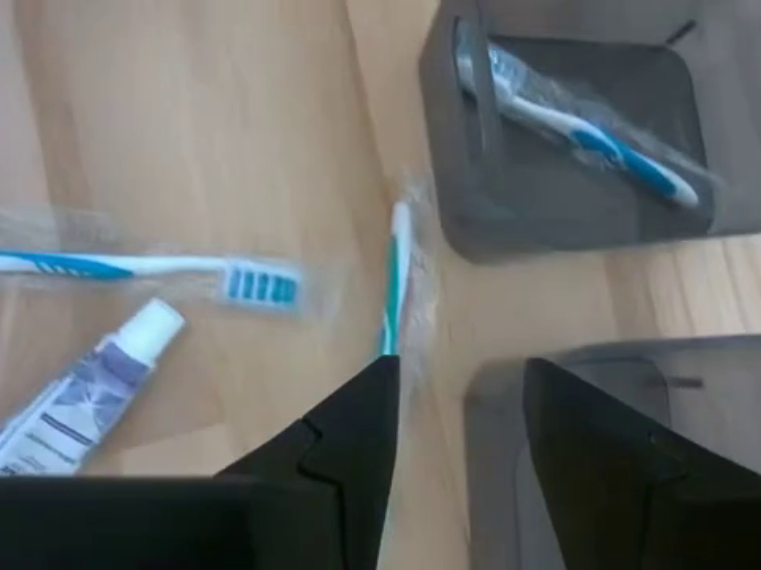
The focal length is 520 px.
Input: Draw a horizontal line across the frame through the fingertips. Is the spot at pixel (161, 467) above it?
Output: no
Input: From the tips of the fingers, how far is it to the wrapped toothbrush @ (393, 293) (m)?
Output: 0.131 m
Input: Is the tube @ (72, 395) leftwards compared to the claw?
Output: yes
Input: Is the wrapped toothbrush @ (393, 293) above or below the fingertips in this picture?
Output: above
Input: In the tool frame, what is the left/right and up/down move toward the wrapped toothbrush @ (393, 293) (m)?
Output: left 0.024 m, down 0.029 m
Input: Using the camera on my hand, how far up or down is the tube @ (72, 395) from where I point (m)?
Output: down 0.045 m
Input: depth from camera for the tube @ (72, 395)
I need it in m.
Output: 0.184 m
